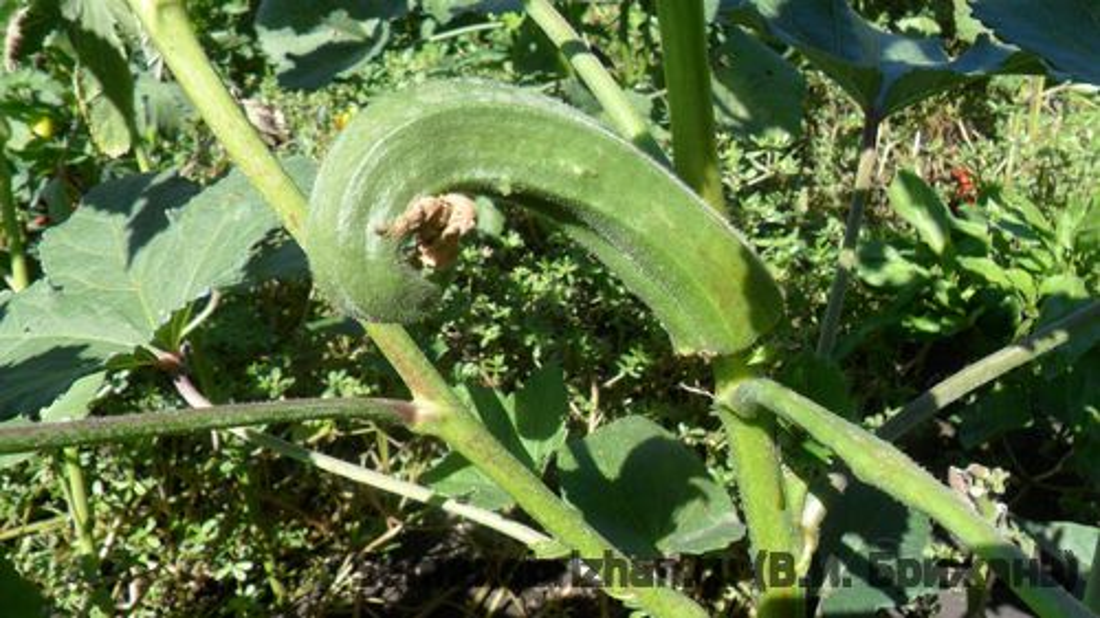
Need depth of the curved green squash from the camera. A rough figure will do. Answer: 0.57 metres
What's the z-distance of the green leaf at column 647, row 491 from the camera? A rough figure will do. Answer: 0.76 metres
How far does the camera sit from the dried flower remnant at squash tip? A rough figure will do. Answer: 0.54 metres
please estimate depth for point column 755, row 328
A rough figure will do. Answer: 0.61 metres
depth of point column 93, row 42
A rough figure will do. Answer: 0.77 metres
Range to point column 612, row 155? A rough figure will do. Answer: 0.58 metres
Let me know the depth of point column 333, row 60. A rough figure will do. Answer: 1.01 metres
